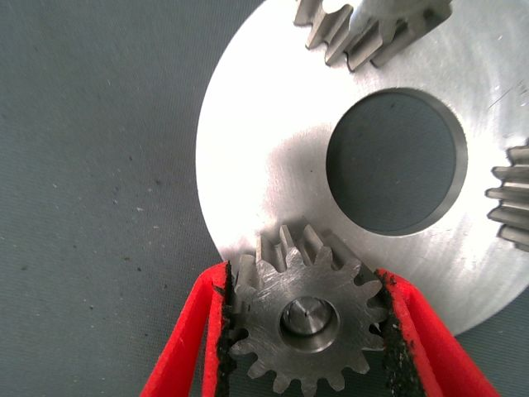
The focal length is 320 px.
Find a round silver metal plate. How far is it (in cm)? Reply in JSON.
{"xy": [274, 105], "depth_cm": 10.7}
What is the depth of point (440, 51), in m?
0.108
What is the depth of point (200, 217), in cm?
11.8
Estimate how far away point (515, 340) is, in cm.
13.2
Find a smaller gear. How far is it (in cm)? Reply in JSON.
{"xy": [306, 294], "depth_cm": 7.9}
